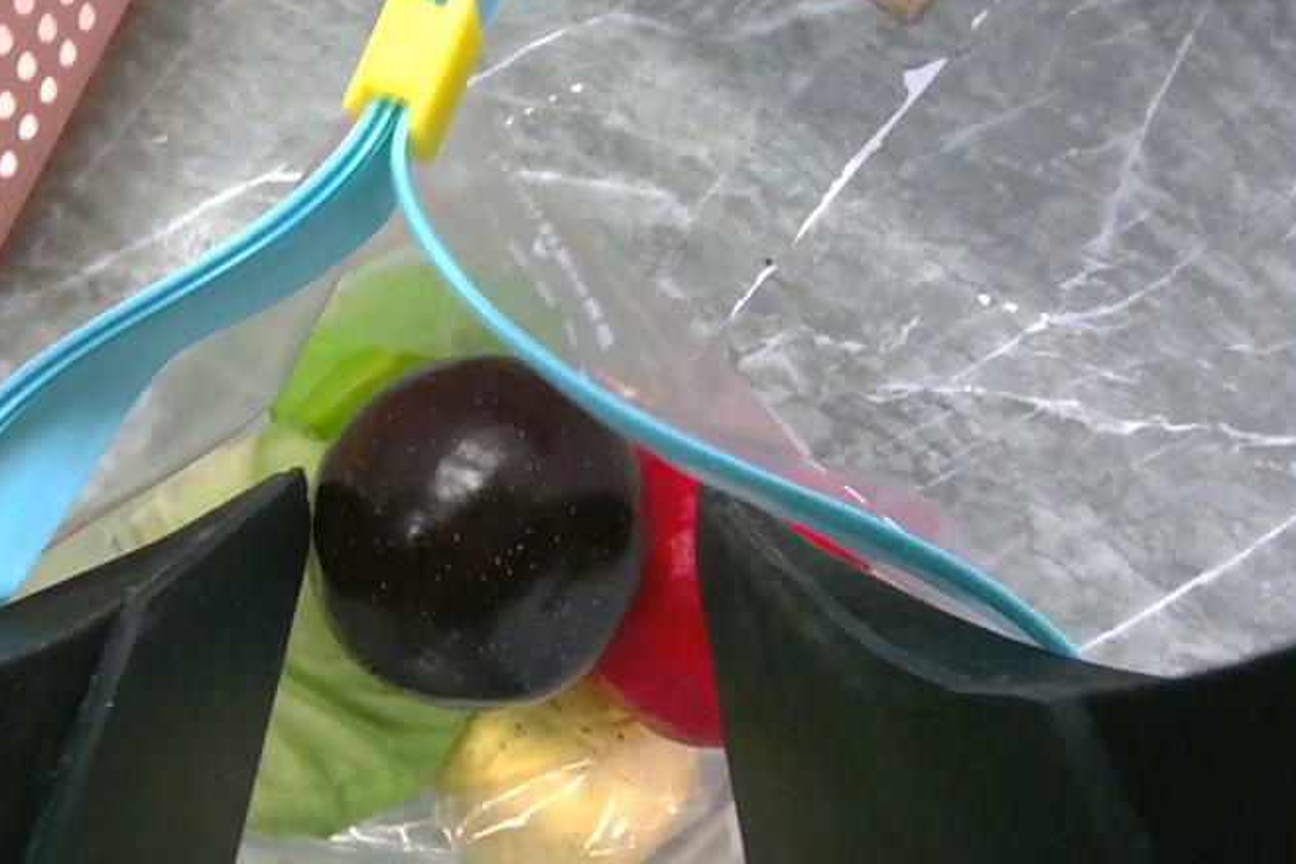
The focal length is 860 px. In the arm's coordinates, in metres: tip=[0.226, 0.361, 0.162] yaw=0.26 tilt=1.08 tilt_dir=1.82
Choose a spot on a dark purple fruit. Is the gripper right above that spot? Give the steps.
Dark purple fruit: pixel (475, 573)
Where the gripper would land: (496, 494)
Gap right in the image ≈ -0.003 m
Gap up in the image ≈ -0.014 m
Image right, in the arm's axes = (cos(yaw), sin(yaw)) = (cos(0.26), sin(0.26)) = (0.966, 0.257)
Image up, in the arm's axes = (-sin(yaw), cos(yaw)) = (-0.257, 0.966)
Move = gap right × image right + gap up × image up = -0.003 × (0.966, 0.257) + (-0.014) × (-0.257, 0.966) = (0.001, -0.014) m
New position = tip + move = (0.226, 0.361) + (0.001, -0.014) = (0.227, 0.347) m
Length of the move = √(0.001² + (-0.014)²) = 0.014 m
Lined up (within 0.02 m)? 0.014 < 0.02, so yes
